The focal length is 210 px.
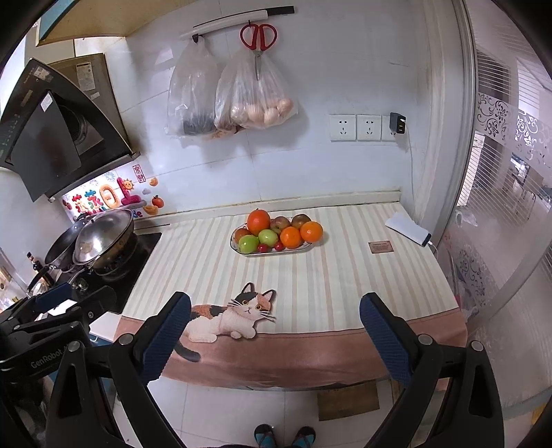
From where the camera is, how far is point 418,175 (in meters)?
0.614

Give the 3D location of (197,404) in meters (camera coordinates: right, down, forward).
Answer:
(-0.450, 0.996, 0.893)

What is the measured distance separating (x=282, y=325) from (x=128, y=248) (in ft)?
2.023

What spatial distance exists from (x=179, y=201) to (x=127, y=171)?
0.912 ft

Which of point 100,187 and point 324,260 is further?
point 100,187

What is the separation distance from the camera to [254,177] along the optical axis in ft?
2.432

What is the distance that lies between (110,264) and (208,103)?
0.642 m

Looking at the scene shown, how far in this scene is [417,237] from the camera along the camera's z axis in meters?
0.578

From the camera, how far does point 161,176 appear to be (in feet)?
2.422

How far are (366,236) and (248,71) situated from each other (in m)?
0.603

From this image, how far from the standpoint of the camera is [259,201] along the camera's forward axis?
80.4 centimetres

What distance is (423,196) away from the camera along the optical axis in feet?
1.994

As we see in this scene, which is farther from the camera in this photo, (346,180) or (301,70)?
(346,180)

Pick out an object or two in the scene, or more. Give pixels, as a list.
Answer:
- oval glass plate [274, 252]

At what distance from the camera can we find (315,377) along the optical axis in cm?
40.4

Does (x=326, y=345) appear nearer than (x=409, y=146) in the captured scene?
Yes

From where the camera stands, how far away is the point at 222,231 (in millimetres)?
774

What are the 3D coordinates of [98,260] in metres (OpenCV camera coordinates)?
(-0.583, 0.086, 0.530)
